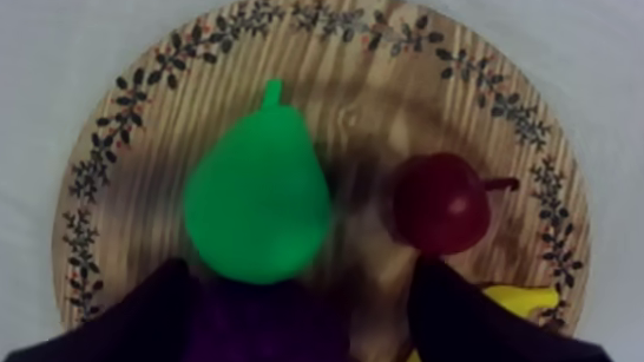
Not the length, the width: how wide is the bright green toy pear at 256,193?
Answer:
approximately 2.5in
